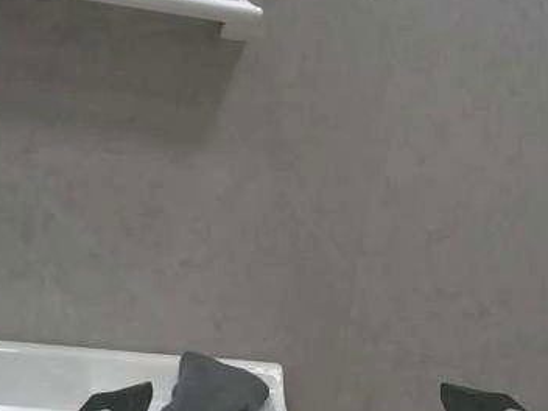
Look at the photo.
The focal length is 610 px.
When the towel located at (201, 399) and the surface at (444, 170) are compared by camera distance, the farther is the surface at (444, 170).
